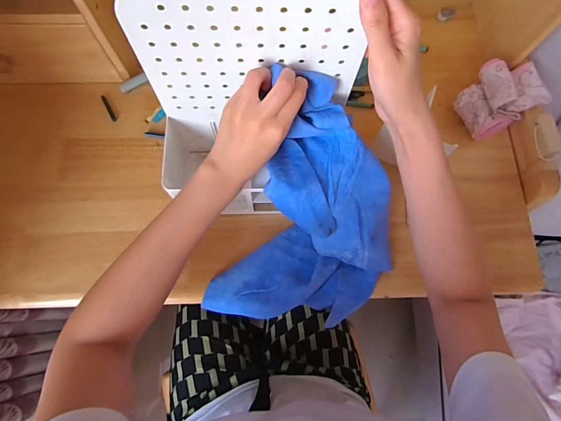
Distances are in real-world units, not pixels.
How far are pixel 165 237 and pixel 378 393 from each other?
1057mm

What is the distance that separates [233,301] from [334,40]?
1.121 ft

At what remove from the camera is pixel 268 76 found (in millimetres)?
337

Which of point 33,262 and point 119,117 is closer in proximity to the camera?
point 33,262

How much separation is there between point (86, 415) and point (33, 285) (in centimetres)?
56.4

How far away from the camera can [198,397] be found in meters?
0.612

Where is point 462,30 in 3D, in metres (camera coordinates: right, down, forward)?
(0.322, -0.318, 0.598)

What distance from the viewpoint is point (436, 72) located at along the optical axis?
581 millimetres

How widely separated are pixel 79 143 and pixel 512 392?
62.1cm

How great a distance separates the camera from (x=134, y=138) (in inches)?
20.97

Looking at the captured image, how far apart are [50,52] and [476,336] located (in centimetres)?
68.0

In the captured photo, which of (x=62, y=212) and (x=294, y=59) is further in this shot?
(x=62, y=212)

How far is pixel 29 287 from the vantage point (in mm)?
461

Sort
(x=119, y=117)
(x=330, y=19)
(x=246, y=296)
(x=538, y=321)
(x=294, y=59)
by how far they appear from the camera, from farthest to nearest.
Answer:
(x=538, y=321), (x=119, y=117), (x=246, y=296), (x=294, y=59), (x=330, y=19)

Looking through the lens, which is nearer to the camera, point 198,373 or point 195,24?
point 195,24

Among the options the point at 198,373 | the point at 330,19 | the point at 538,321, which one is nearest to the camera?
the point at 330,19

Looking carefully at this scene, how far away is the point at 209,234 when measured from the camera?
1.612 ft

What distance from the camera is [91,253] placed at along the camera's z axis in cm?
48.0

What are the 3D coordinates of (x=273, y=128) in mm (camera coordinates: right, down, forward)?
(-7, -79, 330)

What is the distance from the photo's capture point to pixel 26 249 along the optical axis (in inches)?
18.64

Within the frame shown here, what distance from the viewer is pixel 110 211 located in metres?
0.501

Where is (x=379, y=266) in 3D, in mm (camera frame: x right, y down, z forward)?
(135, 77, 464)

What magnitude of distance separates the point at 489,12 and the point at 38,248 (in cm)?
79.2
